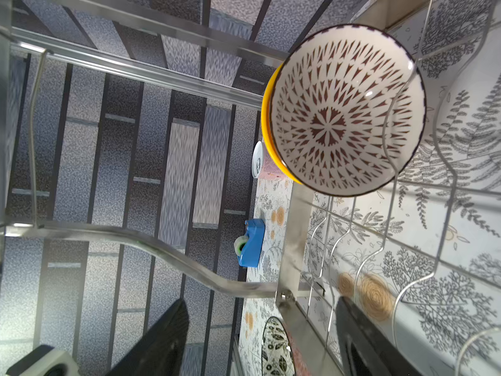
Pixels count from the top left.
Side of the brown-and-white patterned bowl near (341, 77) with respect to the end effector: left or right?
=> right
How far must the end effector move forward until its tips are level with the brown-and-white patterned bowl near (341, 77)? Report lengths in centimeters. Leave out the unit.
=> 14
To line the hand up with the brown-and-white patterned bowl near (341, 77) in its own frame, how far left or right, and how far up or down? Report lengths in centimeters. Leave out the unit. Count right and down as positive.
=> [7, -9]
